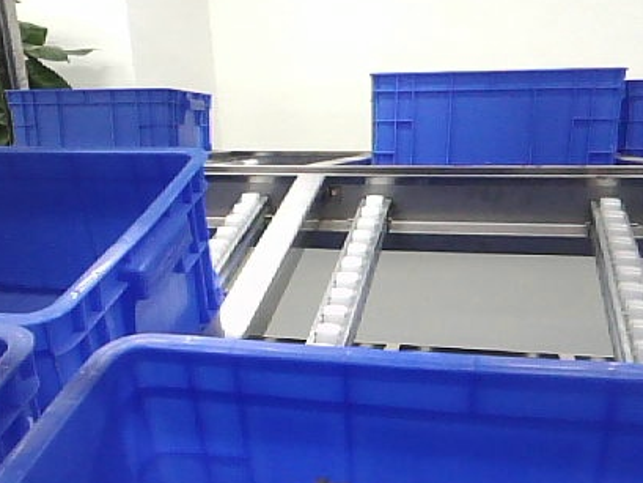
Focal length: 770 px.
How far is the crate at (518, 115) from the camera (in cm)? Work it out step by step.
True size ≈ 37.6 cm
Edges: (373, 117), (618, 117)
Size in pixels = 618 - 373 = 245 px
Depth = focal length · true size / size in pixels = 770 · 37.6 / 245 = 118.2 cm
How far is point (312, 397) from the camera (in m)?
0.426
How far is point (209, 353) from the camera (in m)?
0.427
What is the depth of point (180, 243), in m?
0.645
